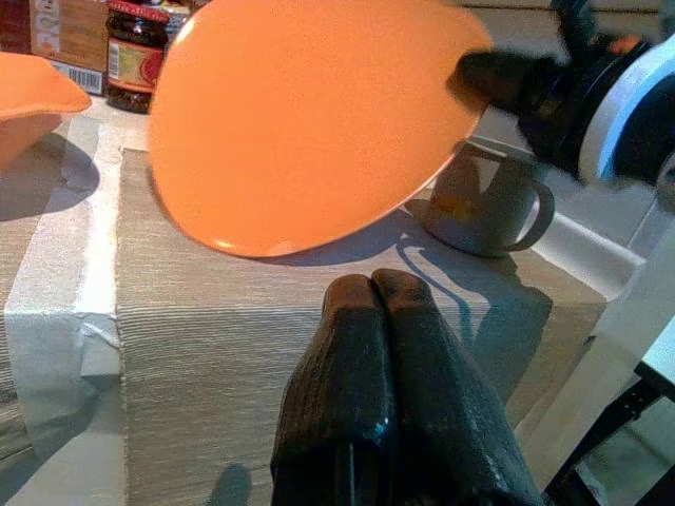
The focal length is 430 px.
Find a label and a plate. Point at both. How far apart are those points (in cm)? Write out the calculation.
Label: pixel (134, 65), depth ≈ 46.2 cm
Plate: pixel (303, 116), depth ≈ 28.1 cm
Offset across the image ≈ 22.8 cm
Depth offset = 46.2 − 28.1 = 18.1 cm
Total distance = √(offset across the image² + depth offset²) = √(22.8² + 18.1²) = 29.1 cm
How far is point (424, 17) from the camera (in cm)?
28.3
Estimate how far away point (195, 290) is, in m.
0.20
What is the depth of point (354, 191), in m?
0.26
